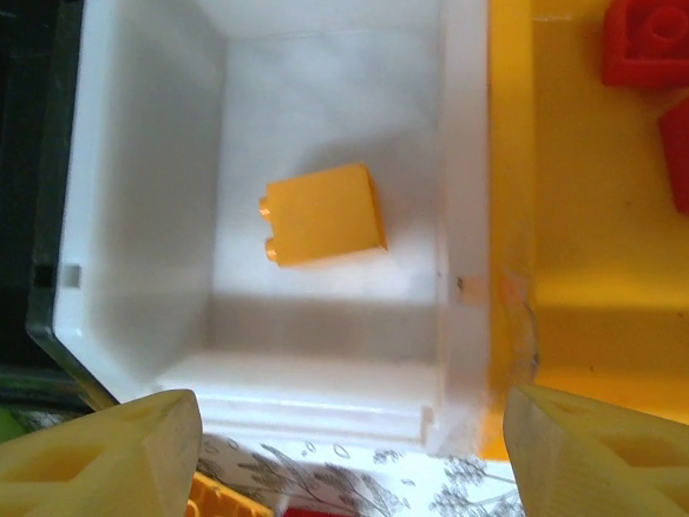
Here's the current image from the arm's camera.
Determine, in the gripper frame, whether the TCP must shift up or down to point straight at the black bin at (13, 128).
Up
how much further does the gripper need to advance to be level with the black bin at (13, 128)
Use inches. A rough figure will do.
6 inches
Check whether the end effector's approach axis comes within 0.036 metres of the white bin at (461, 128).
No
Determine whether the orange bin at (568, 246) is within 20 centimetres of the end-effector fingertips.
Yes
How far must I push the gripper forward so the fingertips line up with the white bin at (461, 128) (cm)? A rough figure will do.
5 centimetres
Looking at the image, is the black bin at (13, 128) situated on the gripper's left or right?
Left
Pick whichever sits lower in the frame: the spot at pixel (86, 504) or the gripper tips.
The spot at pixel (86, 504)
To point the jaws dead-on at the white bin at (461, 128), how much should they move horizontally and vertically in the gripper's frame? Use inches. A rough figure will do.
1 inch right / 2 inches up
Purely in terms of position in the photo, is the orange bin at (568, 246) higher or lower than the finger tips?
Higher
